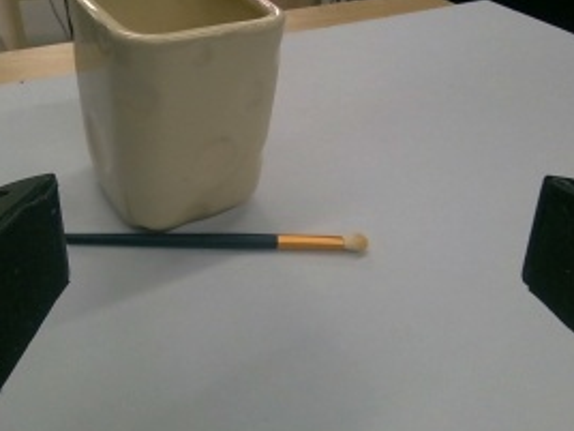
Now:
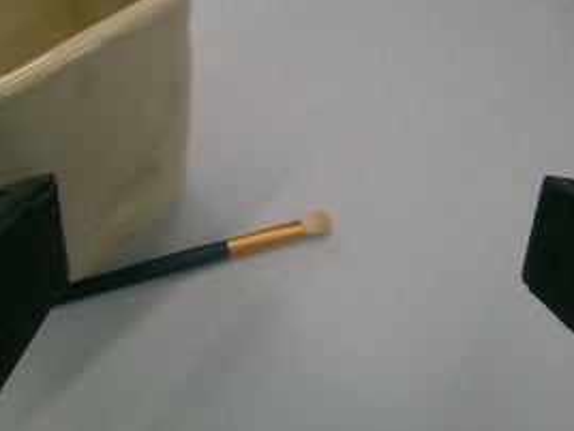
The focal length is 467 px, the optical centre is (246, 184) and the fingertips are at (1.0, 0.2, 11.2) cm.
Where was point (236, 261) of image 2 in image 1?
[282, 254]
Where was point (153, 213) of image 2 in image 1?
[227, 198]
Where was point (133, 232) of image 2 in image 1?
[208, 209]
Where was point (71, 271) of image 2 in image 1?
[156, 215]
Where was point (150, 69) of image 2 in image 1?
[248, 64]
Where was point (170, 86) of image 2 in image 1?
[257, 83]
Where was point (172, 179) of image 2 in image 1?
[246, 173]
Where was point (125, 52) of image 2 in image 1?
[235, 45]
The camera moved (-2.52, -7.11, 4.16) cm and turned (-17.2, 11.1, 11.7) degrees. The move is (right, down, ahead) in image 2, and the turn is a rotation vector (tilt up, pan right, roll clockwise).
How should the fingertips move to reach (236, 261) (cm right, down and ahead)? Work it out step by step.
Match in image 1: (282, 254)
Lens distortion: small
With the camera's turn undone = (282, 254) rotated by (17.2, -11.1, -11.7) degrees = (190, 114)
Shift in y = 114 - 261 = -147 px
Pixels from centre = 114 - 184 = -70 px
Depth = (focal length * move down - pixels from centre * move ahead) / shift = (467 * (-7.11) - (-70) * 4.16) / (-147) = (-3320.37 - (-291.2)) / (-147) = -3029.17 / (-147) = 20.6 cm
Right of the camera = (x - centre x) * depth / focal length = (236 - 246) * 20.6 / 467 = -0.4 cm
Down from the camera = (y - centre y) * depth / focal length = (261 - 184) * 20.6 / 467 = 3.4 cm
From the fingertips = (right, down, depth) - fingertips = (-0.4, 3.4, 20.6) - (1.0, 0.2, 11.2) = (-1.4, 3.2, 9.4) cm
Between the fingers? no
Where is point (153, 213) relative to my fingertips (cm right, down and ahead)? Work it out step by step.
Match in image 1: (227, 198)
Lens distortion: small
With the camera's turn undone = (227, 198) rotated by (17.2, -11.1, -11.7) degrees = (121, 67)
Shift in y = 67 - 213 = -146 px
Pixels from centre = 67 - 184 = -117 px
Depth = (focal length * move down - pixels from centre * move ahead) / shift = (467 * (-7.11) - (-117) * 4.16) / (-146) = (-3320.37 - (-486.72)) / (-146) = -2833.65 / (-146) = 19.4 cm
Right of the camera = (x - centre x) * depth / focal length = (153 - 246) * 19.4 / 467 = -3.9 cm
Down from the camera = (y - centre y) * depth / focal length = (213 - 184) * 19.4 / 467 = 1.2 cm
From the fingertips = (right, down, depth) - fingertips = (-3.9, 1.2, 19.4) - (1.0, 0.2, 11.2) = (-4.9, 1.0, 8.2) cm
Between the fingers? no
